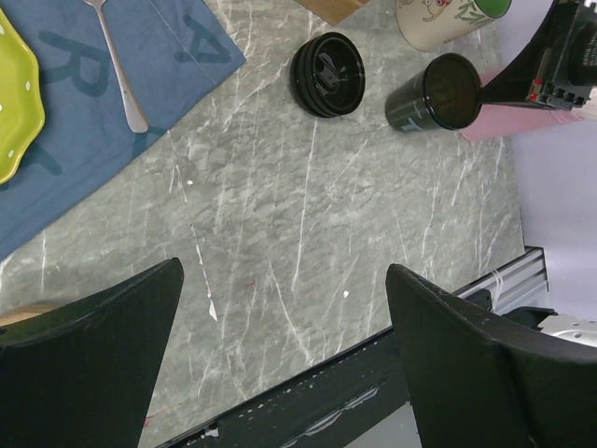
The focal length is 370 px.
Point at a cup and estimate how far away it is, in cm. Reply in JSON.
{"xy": [440, 98], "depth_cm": 44.1}
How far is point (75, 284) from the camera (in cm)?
33.1
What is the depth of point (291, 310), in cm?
44.5
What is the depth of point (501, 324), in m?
0.085
